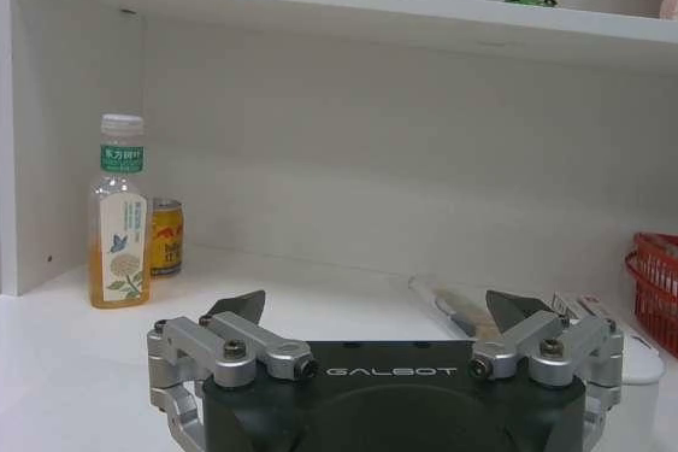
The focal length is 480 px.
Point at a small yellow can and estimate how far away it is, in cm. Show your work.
Pixel: (166, 209)
Edge pixels: (166, 199), (166, 275)
Span in the image = 275 − 199 = 76 px
Actual span ≈ 9.6 cm
Distance from the camera = focal length × actual span / span in the image = 480 × 9.6 / 76 = 60.6 cm
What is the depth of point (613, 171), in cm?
64.7
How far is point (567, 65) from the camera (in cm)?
62.7
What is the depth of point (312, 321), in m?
0.53
